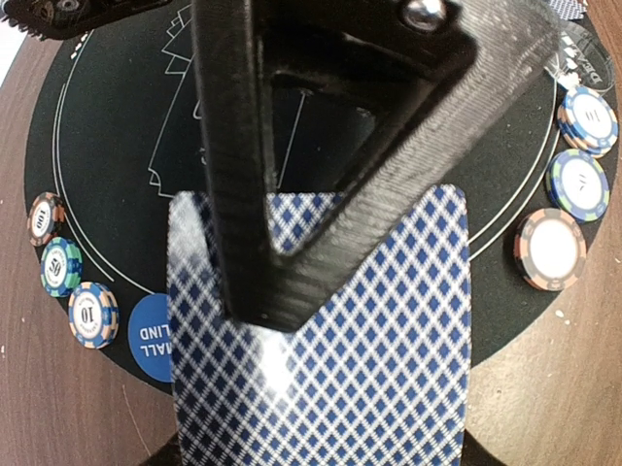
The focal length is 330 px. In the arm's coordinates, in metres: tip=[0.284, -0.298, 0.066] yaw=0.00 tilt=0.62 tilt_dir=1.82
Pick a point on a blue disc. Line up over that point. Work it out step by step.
Blue disc: at (148, 332)
Spot straight below the gripper: (323, 412)
Gap right in the picture ≈ -0.104 m
Gap up in the picture ≈ 0.015 m
Picture right, in the arm's axes = (cos(yaw), sin(yaw)) = (cos(0.00), sin(0.00)) = (1.000, 0.000)
Picture up, in the arm's axes = (-sin(yaw), cos(yaw)) = (0.000, 1.000)
Move = gap right * picture right + gap up * picture up = -0.104 * (1.000, 0.000) + 0.015 * (0.000, 1.000) = (-0.104, 0.015) m
Target = tip + move = (0.284, -0.298) + (-0.104, 0.015) = (0.180, -0.283) m
Distance to move = sqrt((-0.104)^2 + 0.015^2) = 0.105 m
Already lined up (within 0.02 m)? 0.105 >= 0.02, so no
